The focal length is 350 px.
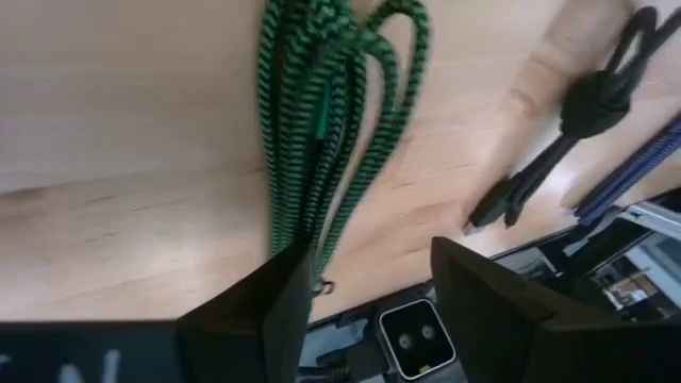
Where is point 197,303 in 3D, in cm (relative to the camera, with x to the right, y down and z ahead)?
(-6.4, 4.8, 15.0)

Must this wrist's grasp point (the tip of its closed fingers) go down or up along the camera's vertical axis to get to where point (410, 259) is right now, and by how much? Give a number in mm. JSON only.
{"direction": "down", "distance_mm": 21}

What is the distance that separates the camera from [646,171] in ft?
0.787

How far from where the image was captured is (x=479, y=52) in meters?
0.102

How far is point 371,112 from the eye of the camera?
0.311 feet

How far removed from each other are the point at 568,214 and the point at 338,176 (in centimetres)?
28.2

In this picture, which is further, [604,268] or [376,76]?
[604,268]

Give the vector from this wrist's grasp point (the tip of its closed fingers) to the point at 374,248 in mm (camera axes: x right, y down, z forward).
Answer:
(6, 9, 72)

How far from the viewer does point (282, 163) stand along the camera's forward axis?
0.091m

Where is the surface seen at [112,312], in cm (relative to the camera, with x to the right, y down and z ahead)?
(-8.7, 4.4, 12.9)

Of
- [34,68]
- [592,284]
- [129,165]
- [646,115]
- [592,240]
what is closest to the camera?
[34,68]

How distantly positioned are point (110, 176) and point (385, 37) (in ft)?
0.242

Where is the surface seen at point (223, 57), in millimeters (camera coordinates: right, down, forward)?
(-25, -29, 72)

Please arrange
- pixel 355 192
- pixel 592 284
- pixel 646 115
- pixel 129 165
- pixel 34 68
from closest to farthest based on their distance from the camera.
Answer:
1. pixel 34 68
2. pixel 129 165
3. pixel 355 192
4. pixel 646 115
5. pixel 592 284

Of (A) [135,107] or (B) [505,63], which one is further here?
(B) [505,63]

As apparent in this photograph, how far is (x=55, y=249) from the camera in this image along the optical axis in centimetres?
9.3

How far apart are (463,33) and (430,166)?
0.058 metres

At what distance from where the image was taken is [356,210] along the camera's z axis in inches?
5.66

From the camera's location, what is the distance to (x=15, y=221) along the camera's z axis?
82 millimetres

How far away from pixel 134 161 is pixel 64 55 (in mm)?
28

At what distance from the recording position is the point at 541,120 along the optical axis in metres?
0.150

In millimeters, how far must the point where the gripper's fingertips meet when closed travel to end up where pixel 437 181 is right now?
60

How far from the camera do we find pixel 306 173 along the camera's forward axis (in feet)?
0.312

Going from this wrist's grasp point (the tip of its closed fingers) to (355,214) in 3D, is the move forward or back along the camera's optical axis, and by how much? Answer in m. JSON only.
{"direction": "forward", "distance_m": 0.036}

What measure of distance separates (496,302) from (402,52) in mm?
62

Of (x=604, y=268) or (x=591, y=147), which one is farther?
(x=604, y=268)
